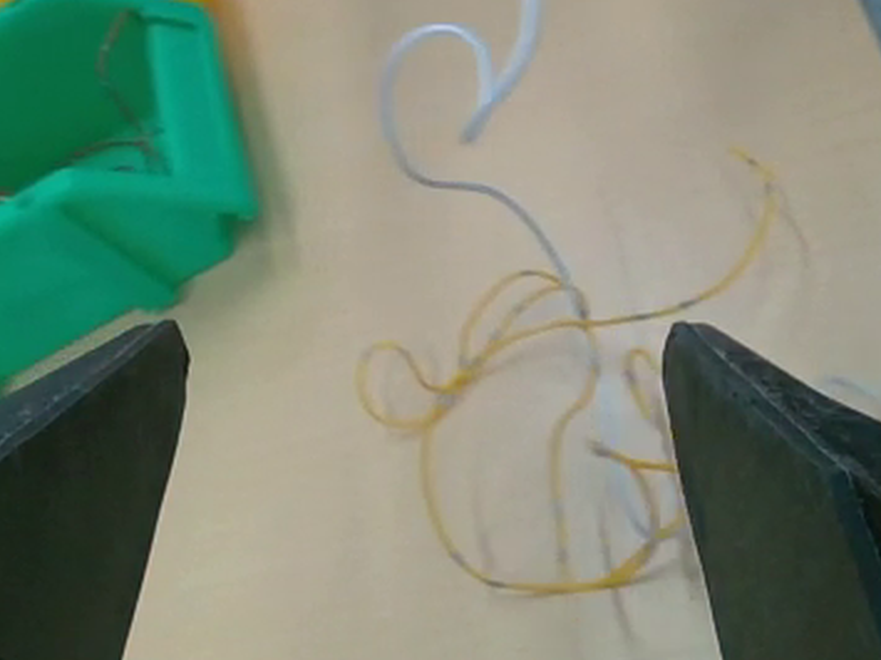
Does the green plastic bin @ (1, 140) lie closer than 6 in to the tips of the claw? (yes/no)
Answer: No.
